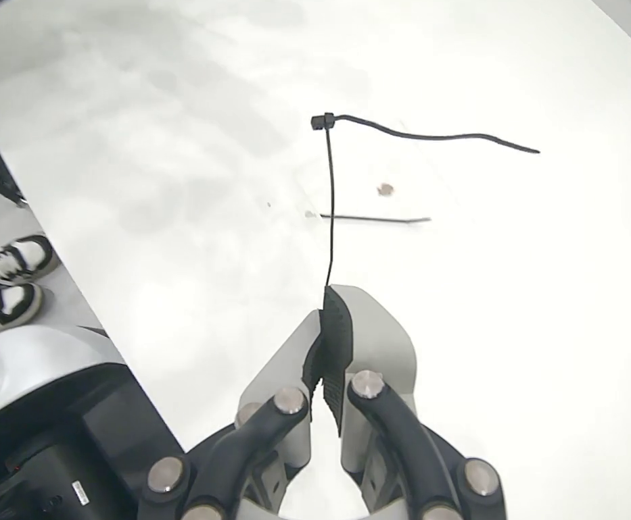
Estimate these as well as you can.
Along the camera's viewing axis, point (572, 93) is 318 mm out.
The camera is separated from point (412, 323) by 248 mm.
Point (89, 120) has a depth from the camera of 288 mm.
Along the camera's viewing axis, point (309, 23) is 326 mm out.
The depth at point (539, 426) is 228 mm.
Relative to the camera, point (34, 30) sits at a depth of 316 mm.
